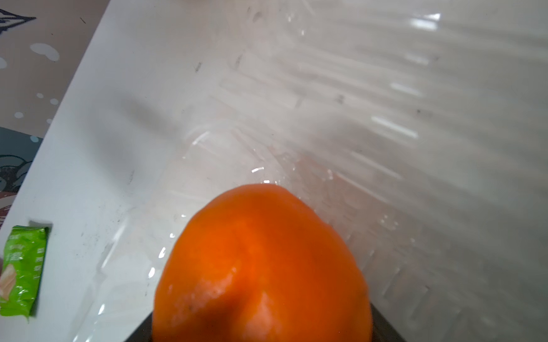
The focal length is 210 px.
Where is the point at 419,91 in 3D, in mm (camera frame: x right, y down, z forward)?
(76, -38, 115)

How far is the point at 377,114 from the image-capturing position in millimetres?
120

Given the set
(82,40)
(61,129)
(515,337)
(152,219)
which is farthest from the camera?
(82,40)

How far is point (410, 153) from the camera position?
0.110 metres

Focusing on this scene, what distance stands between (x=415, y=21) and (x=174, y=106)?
178mm

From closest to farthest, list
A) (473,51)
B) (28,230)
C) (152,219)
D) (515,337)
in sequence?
1. (515,337)
2. (473,51)
3. (152,219)
4. (28,230)

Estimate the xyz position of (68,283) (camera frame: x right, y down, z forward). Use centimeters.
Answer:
(-19.0, 9.7, 18.5)

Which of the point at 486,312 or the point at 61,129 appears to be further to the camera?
the point at 61,129

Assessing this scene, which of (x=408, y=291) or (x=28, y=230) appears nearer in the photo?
(x=408, y=291)

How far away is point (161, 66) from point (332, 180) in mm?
188

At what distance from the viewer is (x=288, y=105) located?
0.463ft

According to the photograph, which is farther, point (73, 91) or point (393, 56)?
point (73, 91)

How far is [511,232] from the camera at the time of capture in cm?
9.2

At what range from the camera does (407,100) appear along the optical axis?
116mm

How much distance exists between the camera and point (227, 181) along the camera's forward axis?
0.478 ft

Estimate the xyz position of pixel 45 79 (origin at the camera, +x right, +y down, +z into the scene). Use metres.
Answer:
(-0.324, -0.120, 0.286)

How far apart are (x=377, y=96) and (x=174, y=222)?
15.6cm

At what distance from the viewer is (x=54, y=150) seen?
243 mm

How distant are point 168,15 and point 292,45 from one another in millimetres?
150

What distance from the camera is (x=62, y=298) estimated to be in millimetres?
184

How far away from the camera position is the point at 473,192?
99 millimetres

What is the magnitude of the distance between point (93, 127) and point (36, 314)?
0.591 ft

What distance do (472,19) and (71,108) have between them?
0.373 metres
